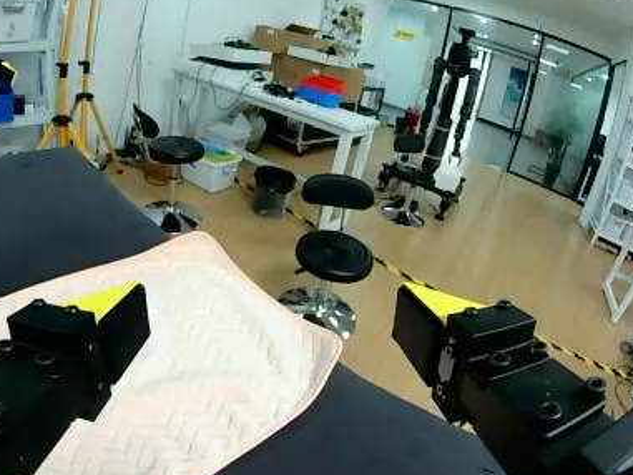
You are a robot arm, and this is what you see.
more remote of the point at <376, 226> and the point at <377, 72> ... The point at <377, 72>.
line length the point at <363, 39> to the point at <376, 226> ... 285 centimeters.
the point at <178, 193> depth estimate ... 213 centimeters.
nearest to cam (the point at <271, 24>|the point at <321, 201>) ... The point at <321, 201>.
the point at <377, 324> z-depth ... 158 centimeters.
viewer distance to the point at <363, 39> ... 391 centimeters.
